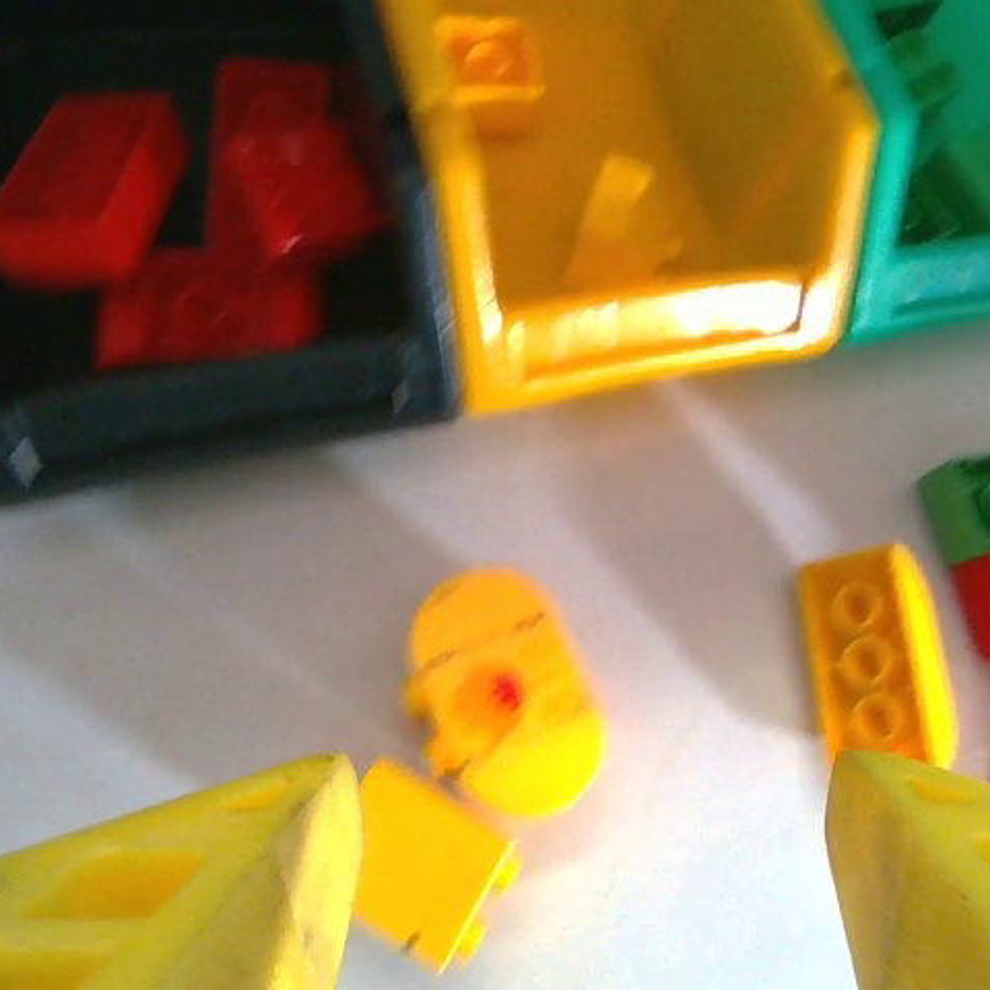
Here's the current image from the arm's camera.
Starting above the red lego @ [73, 217], does the gripper need to move left in the image to reach the green brick @ [988, 500]? Answer in JSON.
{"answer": "no"}
Which direction, left or right, would a camera pan that heads away from the yellow lego @ [865, 603]? Answer in JSON.
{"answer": "left"}
Looking through the camera, which side of the yellow lego @ [865, 603] does the red lego @ [73, 217] sit on, right or left? Answer in JSON.
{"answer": "left"}
If one arm comes in from the left edge of the photo and another from the right, which arm is nearer to the green brick @ [988, 500], left or right? Answer in JSON.
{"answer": "right"}
